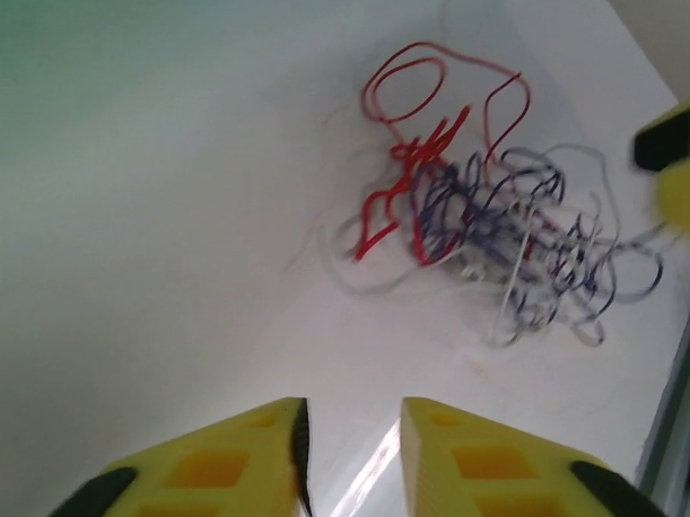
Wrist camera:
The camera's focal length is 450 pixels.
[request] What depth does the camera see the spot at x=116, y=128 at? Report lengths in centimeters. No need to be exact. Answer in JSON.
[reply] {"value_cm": 17}
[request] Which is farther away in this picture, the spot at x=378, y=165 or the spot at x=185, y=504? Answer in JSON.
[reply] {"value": "spot at x=378, y=165"}
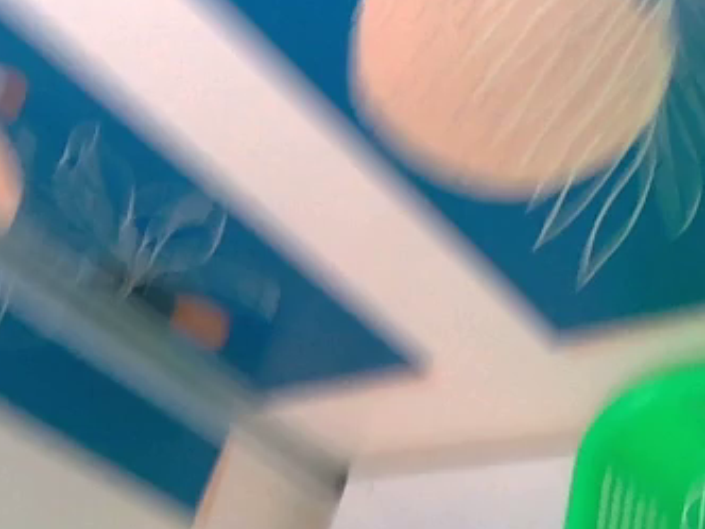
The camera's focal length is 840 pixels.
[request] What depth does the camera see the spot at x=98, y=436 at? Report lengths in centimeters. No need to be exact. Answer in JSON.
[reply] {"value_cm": 80}
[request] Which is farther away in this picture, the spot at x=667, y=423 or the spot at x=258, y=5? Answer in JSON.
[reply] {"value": "spot at x=667, y=423"}
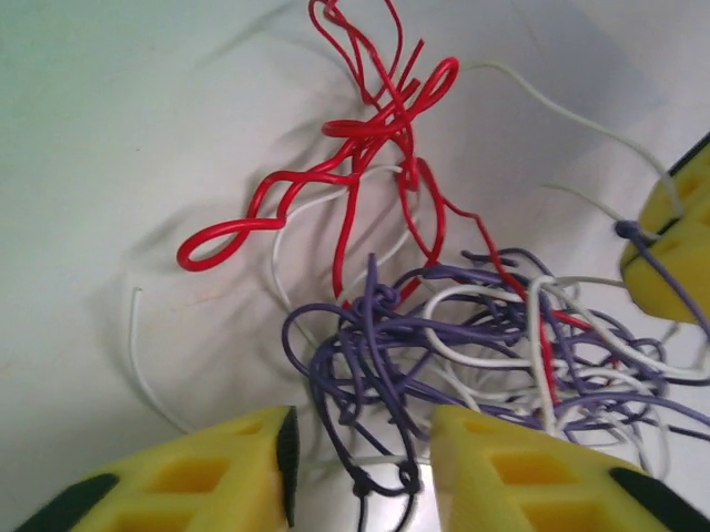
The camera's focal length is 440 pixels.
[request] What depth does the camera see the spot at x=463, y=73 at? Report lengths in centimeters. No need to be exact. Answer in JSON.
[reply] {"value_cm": 20}
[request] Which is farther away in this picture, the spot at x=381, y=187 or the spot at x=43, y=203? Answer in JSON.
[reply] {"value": "spot at x=381, y=187"}
